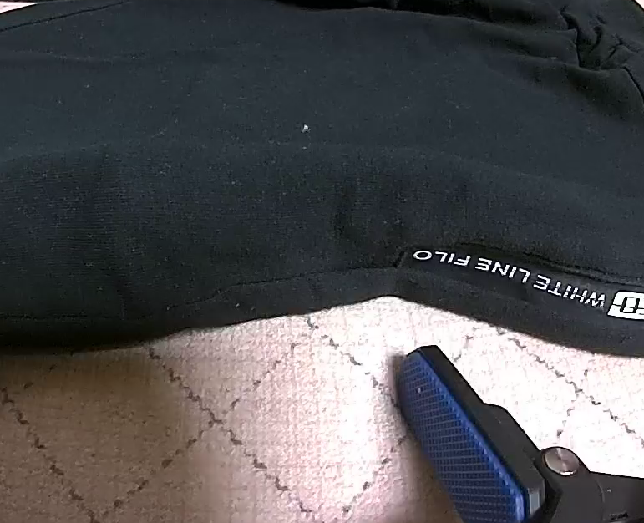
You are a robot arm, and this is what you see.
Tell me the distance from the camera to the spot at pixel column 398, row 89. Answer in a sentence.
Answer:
It's about 17.7 centimetres away.
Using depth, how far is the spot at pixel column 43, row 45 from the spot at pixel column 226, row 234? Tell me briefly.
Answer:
Just about 12.8 centimetres.
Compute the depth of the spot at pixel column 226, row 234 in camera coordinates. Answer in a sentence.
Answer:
I'd estimate 10.9 centimetres.
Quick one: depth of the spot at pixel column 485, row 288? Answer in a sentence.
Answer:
That's 13.0 centimetres.
